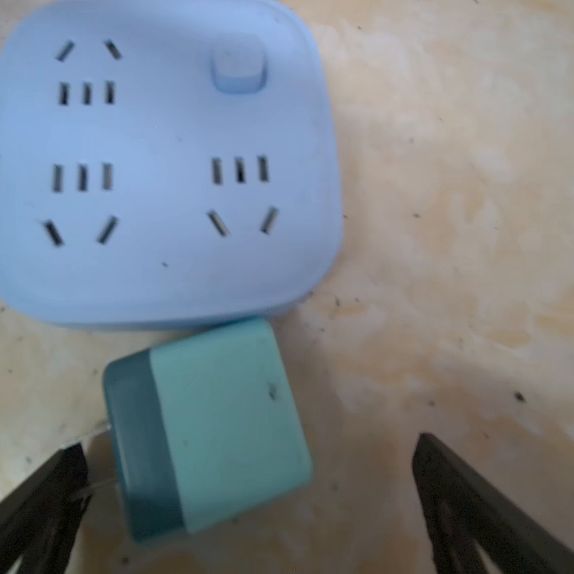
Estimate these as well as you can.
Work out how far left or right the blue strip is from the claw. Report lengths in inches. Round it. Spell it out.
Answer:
left: one inch
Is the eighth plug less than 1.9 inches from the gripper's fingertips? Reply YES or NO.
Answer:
YES
